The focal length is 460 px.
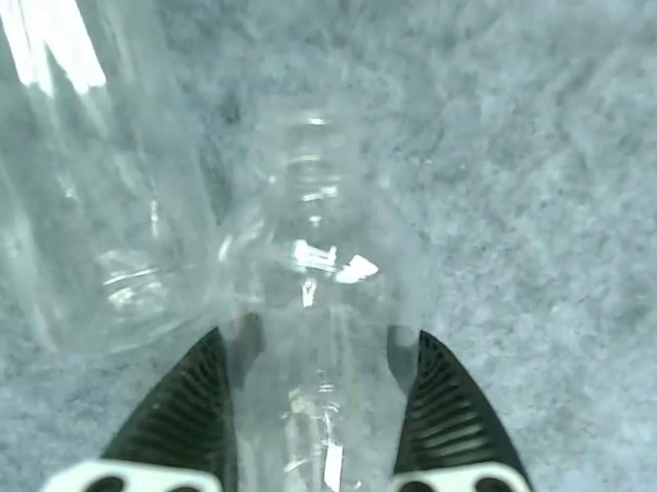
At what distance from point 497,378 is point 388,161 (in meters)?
0.07

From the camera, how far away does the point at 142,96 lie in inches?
4.25

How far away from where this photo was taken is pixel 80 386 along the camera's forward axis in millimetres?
135

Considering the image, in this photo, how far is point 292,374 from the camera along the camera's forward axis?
12.5cm

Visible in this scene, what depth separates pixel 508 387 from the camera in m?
0.13

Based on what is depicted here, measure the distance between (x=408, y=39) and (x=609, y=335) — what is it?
0.10 metres

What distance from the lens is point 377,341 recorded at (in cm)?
12.2

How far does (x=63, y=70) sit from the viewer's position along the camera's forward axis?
0.350 ft

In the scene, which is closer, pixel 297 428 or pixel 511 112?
pixel 511 112

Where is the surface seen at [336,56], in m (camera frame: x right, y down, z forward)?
(-0.001, -0.043, 0.105)

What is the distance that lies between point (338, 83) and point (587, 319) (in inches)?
3.56

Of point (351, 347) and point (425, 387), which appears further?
point (351, 347)

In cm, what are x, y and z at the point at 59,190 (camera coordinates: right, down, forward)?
(-7.0, -1.4, 11.6)

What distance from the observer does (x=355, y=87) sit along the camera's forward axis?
0.351 feet

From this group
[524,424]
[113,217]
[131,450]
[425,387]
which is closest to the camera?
[131,450]

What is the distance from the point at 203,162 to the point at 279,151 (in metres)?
0.02

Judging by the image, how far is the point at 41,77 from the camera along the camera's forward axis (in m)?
0.11

